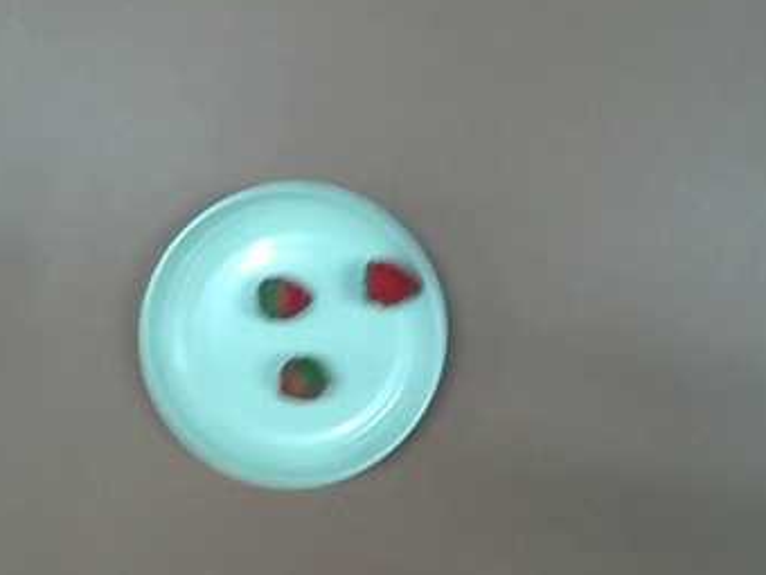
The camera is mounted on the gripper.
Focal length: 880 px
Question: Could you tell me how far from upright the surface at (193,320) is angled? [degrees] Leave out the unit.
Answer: 71

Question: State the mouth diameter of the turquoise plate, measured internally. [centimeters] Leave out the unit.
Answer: 19

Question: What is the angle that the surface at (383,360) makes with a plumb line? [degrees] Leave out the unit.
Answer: 84

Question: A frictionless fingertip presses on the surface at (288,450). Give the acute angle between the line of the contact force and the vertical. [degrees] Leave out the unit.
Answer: 27

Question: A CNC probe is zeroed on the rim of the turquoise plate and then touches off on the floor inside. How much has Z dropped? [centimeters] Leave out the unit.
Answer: 2

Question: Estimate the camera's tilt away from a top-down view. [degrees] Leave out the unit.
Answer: 4

